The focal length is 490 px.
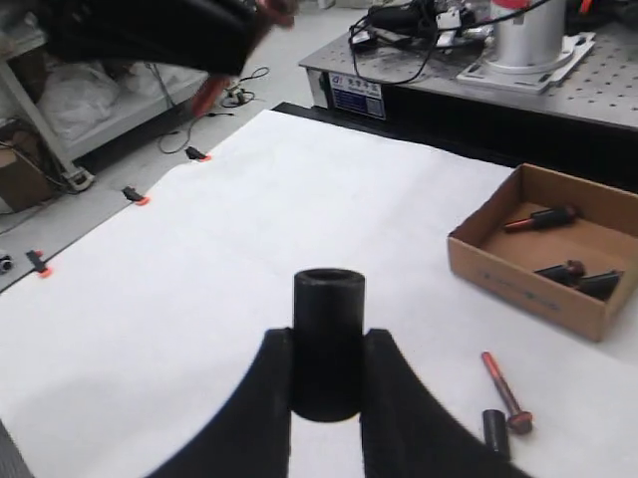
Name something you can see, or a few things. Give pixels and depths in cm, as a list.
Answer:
- black sleeve (328, 299): 10.8 cm

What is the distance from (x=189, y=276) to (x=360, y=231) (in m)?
0.210

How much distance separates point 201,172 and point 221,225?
0.142 m

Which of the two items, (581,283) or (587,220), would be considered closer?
(581,283)

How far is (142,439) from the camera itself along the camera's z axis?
44.3 centimetres

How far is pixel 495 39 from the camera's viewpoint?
673 mm

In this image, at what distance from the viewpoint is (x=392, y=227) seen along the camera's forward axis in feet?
1.846

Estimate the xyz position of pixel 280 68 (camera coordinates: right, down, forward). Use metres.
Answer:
(-0.211, -0.696, 2.291)

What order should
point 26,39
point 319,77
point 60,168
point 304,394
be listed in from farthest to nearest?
point 60,168
point 26,39
point 319,77
point 304,394

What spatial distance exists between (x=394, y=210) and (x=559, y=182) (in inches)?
7.02

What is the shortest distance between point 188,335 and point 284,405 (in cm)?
46.3

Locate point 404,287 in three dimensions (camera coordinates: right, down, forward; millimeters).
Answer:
(80, 71, 497)

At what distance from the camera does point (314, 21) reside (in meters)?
2.627

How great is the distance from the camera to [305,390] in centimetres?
10.8

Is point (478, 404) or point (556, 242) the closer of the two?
point (478, 404)

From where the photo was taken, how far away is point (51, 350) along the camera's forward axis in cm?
54.8

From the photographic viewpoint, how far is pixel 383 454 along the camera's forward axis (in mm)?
79

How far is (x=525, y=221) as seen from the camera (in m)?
0.508
